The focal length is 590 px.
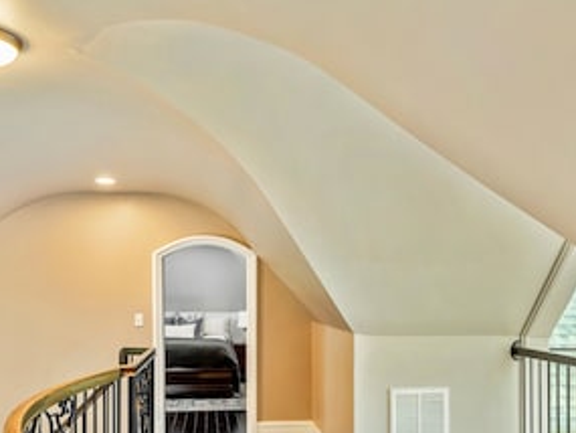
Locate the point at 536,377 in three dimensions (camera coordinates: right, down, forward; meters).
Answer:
(1.71, 1.12, 4.06)

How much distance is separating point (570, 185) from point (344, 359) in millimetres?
2966

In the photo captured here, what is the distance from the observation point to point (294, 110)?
2.74m

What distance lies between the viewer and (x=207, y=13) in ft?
6.30

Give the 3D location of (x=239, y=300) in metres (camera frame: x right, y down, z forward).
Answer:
(-0.92, 1.59, 10.85)

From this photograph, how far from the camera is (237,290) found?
10.9m

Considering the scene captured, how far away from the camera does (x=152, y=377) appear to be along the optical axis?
460cm

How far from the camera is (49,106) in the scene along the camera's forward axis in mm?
3191

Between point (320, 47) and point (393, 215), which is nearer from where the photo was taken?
point (320, 47)

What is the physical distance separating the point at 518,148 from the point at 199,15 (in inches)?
41.4

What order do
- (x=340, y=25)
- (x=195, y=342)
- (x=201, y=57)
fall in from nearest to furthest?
(x=340, y=25) < (x=201, y=57) < (x=195, y=342)

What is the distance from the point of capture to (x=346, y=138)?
291 cm

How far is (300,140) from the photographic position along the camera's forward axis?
2915mm

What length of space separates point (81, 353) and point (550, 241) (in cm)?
410

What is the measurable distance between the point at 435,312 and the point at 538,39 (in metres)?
2.81

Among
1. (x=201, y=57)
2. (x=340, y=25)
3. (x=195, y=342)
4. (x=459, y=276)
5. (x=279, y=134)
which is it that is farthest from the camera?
(x=195, y=342)

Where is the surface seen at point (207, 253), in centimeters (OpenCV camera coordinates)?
(-152, 73, 1093)

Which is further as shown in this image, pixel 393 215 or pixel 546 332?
pixel 546 332

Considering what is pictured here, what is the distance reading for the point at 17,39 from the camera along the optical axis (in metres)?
2.34

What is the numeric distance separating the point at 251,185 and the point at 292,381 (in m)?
2.94

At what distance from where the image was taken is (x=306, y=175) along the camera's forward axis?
3108 mm

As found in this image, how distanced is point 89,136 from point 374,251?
6.22 ft

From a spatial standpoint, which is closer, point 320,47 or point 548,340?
point 320,47
